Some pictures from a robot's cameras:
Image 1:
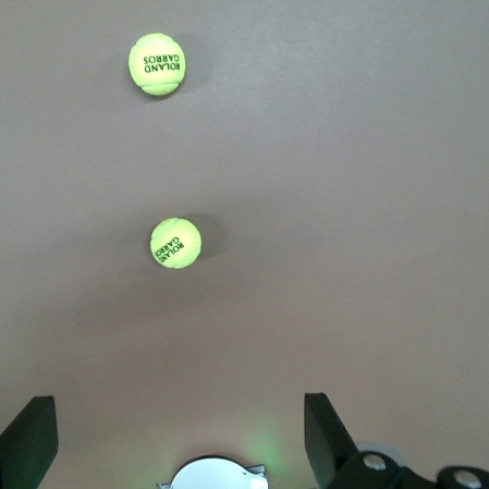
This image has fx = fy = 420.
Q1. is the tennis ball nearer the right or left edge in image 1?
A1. left

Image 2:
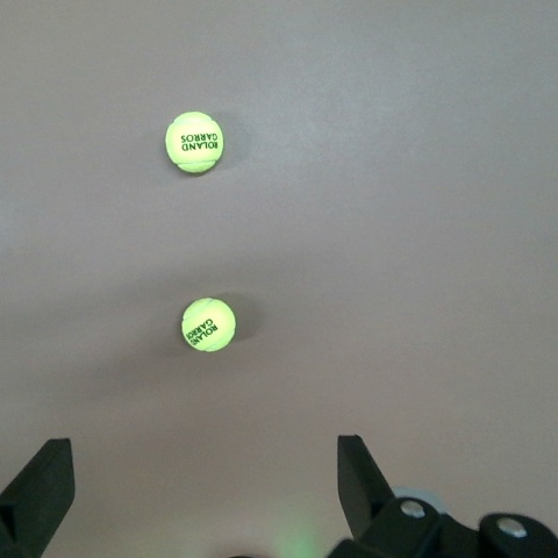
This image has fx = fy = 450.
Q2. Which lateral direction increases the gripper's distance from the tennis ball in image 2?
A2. right

